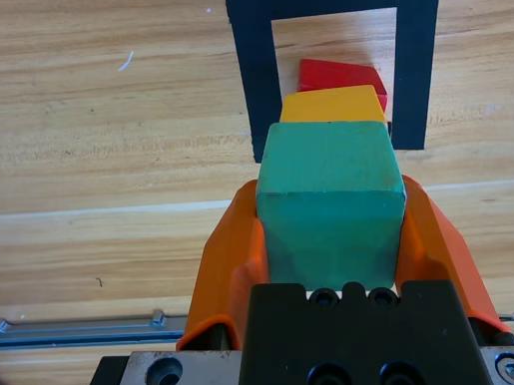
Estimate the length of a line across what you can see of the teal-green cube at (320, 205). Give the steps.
Physical size ≈ 4.1 cm
Endpoints: (257, 205), (404, 205)
Size in the image = 404 − 257 = 147 px
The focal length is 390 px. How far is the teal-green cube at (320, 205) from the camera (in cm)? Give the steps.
Depth = focal length × physical size ÷ size in the image = 390 × 4.1 ÷ 147 = 10.9 cm
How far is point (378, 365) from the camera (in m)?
0.064
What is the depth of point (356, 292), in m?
0.081
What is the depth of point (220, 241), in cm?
10.7
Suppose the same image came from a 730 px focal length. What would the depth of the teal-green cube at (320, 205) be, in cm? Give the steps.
Depth = focal length × physical size ÷ size in the image = 730 × 4.1 ÷ 147 = 20.4 cm
